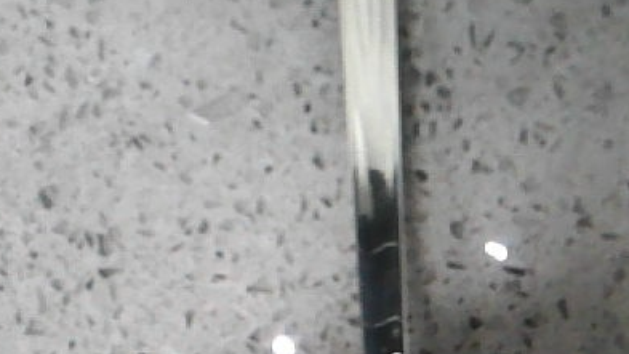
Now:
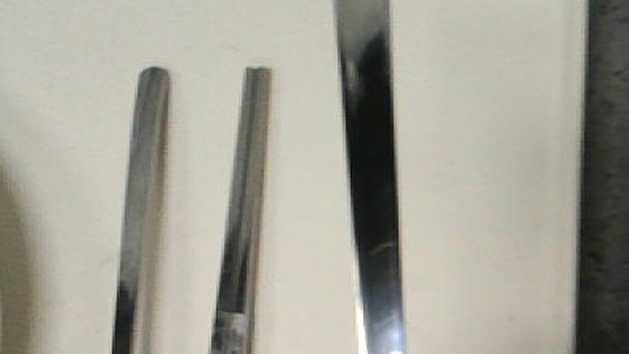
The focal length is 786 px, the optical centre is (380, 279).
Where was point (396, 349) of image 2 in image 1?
moved
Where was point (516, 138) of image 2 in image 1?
out of view
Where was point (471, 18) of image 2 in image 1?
out of view
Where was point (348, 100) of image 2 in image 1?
moved
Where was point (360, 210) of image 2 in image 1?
moved
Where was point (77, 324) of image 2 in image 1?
out of view
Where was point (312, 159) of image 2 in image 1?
out of view
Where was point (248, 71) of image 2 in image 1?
out of view
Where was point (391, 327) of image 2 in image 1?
moved
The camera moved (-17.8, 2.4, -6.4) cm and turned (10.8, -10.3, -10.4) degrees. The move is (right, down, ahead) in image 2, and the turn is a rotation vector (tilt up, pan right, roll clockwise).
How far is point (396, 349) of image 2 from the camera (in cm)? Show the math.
In image 1: it moved, so can't triangulate
Depth ≈ 9.8 cm
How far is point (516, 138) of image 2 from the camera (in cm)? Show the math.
In image 1: out of view, so can't triangulate
Depth ≈ 22.2 cm
